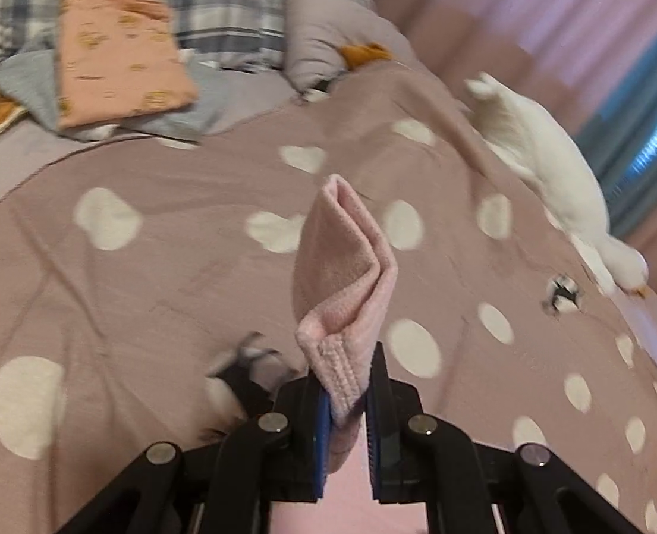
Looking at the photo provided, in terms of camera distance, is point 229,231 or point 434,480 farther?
point 229,231

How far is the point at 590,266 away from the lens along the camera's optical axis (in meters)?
0.617

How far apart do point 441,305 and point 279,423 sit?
398mm

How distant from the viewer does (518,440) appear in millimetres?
346

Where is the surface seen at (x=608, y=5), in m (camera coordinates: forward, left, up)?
(0.759, -0.997, 0.957)

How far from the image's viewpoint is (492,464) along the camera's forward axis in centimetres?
6.8

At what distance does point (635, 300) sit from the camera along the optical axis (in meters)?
0.842

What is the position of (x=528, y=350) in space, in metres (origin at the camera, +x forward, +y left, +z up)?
(0.473, -0.295, -0.126)

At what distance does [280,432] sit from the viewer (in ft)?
0.245

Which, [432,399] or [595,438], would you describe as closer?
[432,399]

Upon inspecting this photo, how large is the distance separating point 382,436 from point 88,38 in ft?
1.671

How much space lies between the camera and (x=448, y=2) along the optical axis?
1.099 meters

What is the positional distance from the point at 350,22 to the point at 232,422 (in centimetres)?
82.9

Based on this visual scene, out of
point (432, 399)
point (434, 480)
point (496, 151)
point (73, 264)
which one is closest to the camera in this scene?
point (434, 480)

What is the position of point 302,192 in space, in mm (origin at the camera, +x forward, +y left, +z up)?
(459, 33, 95)

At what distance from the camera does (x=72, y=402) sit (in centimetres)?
17.9

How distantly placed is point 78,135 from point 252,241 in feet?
0.795

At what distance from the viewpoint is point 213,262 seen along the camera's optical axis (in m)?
0.317

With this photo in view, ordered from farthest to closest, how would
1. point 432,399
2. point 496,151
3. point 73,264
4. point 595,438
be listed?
point 496,151 → point 595,438 → point 432,399 → point 73,264

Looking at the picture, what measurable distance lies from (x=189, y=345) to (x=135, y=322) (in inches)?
1.77

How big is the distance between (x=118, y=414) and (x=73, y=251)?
0.428 ft

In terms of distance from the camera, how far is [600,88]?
36.41 inches
